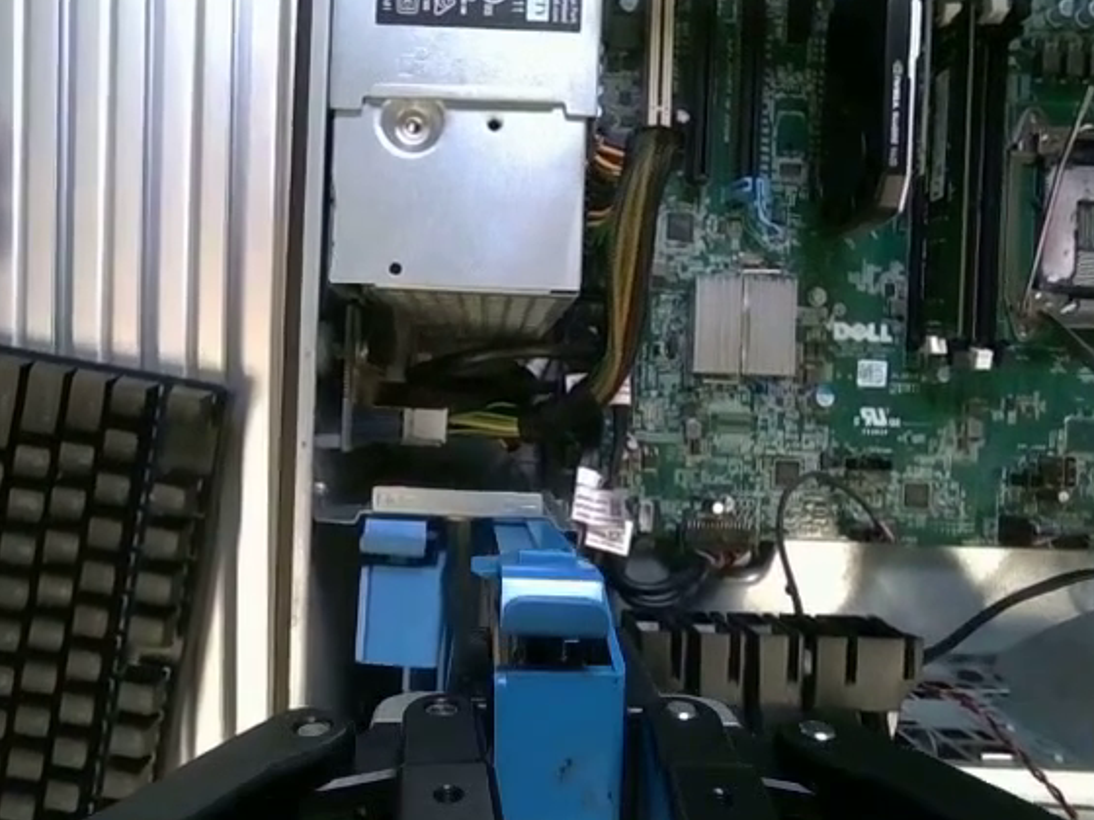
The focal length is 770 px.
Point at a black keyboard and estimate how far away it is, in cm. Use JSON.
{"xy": [59, 545], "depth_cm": 32.7}
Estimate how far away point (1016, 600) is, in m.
0.307
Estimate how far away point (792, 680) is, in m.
0.266
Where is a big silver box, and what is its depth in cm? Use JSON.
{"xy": [458, 204], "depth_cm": 19.1}
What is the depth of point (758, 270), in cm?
33.1
